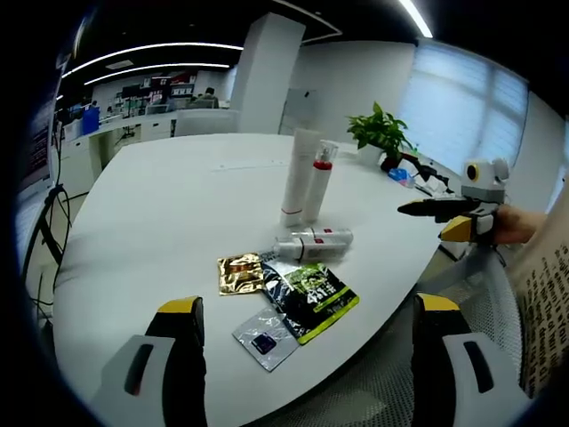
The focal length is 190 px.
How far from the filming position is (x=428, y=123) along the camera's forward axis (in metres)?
1.647

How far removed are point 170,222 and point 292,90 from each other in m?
3.697

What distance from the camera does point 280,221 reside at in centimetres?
37.2

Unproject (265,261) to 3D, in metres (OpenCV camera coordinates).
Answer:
(-0.057, 0.065, 0.279)

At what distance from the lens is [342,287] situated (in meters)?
0.268

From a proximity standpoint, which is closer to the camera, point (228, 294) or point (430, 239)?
point (228, 294)

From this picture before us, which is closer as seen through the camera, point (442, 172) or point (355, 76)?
point (442, 172)

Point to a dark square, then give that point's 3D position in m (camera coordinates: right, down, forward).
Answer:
(264, 338), at (-0.043, 0.137, 0.180)

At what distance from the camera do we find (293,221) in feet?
1.213

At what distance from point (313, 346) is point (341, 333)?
43 millimetres

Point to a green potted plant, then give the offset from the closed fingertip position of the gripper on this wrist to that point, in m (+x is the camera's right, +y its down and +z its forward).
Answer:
(382,134), offset (0.429, -0.494, 0.740)

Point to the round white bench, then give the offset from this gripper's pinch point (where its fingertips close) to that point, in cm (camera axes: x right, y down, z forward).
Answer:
(151, 231), offset (-27.2, -2.6, 13.6)

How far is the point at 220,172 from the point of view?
1.700 feet

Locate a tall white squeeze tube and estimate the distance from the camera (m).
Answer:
[298, 178], 0.316 m

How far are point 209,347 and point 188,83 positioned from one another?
274.09 inches

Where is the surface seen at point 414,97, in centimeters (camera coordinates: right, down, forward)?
(137.9, -148.6, 164.4)

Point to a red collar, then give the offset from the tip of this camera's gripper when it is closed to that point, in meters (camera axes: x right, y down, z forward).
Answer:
(323, 165), offset (0.041, -0.150, 0.216)

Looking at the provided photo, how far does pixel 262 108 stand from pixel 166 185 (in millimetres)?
2624

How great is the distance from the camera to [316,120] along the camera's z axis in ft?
9.355

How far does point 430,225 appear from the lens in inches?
21.56

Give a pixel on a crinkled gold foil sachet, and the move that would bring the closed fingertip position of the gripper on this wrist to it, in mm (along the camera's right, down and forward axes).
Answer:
(240, 273), offset (-84, 26, 121)

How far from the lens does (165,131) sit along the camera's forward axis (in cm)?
152.0
